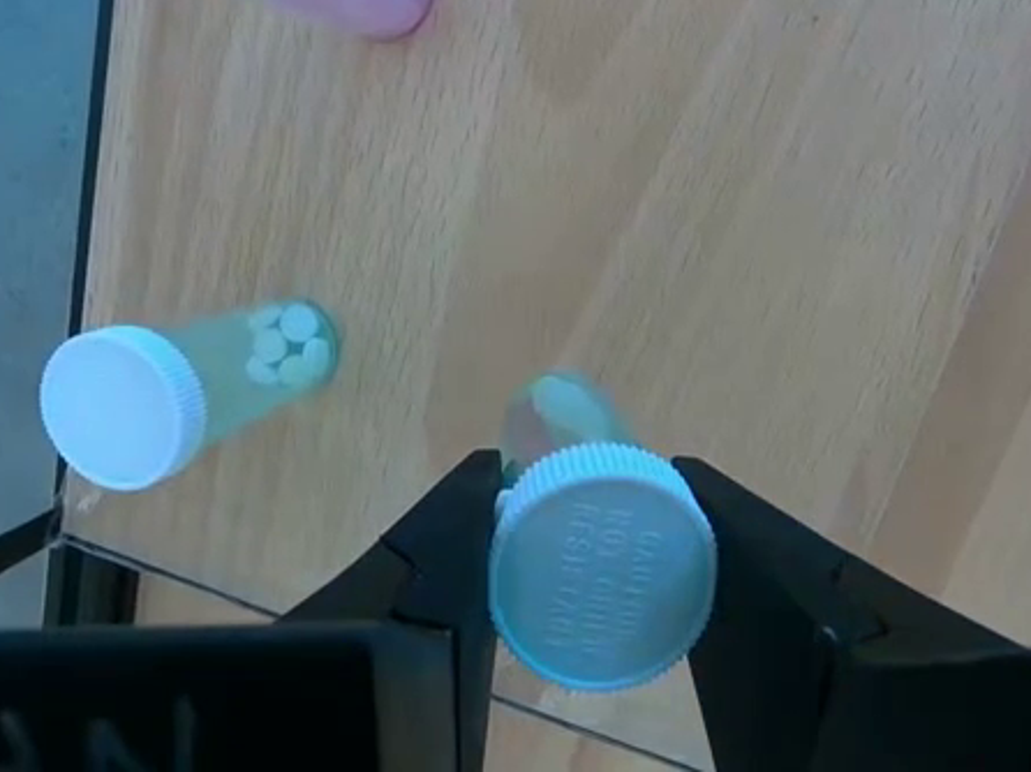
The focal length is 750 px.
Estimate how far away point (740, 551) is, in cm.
7.5
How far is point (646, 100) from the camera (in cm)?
14.9
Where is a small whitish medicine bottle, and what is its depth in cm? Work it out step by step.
Position in the image: (602, 567)
Edges: (497, 523), (713, 547)
Size in pixels = √((713 − 497)² + (547 − 523)²) = 217 px
True size ≈ 2.4 cm
Distance from the camera = focal length × true size ÷ size in pixels = 750 × 2.4 ÷ 217 = 8.3 cm
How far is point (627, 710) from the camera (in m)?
0.180
